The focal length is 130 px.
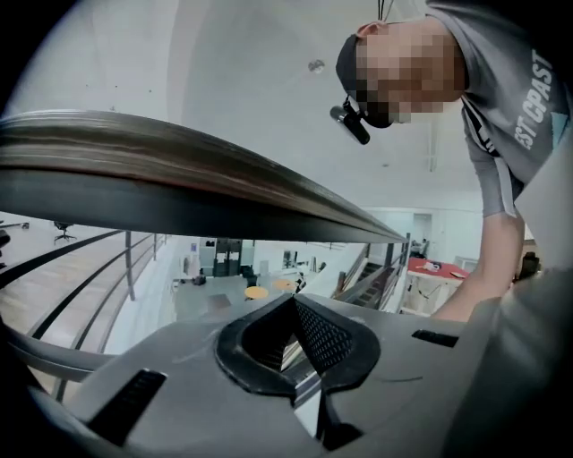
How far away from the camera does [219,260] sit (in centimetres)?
781.4

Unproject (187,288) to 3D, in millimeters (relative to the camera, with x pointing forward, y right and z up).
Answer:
(5601, -5198, -3103)

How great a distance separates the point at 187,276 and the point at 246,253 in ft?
13.026

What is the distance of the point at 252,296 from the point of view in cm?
520.6

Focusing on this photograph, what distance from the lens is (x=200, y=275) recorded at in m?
6.691

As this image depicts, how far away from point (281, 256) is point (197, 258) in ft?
19.664

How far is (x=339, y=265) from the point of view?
12.751 feet

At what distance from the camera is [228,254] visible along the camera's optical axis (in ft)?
26.840

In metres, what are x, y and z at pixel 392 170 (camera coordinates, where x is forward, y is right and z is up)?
(3.260, 3.025, 1.693)

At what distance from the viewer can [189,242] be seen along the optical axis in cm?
635.3

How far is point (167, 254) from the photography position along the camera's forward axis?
2.226 meters

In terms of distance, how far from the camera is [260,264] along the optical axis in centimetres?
945.9

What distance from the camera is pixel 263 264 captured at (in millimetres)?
9584

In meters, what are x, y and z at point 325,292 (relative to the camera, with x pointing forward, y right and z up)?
(3.364, 0.952, -1.726)

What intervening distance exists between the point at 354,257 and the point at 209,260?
7771 millimetres
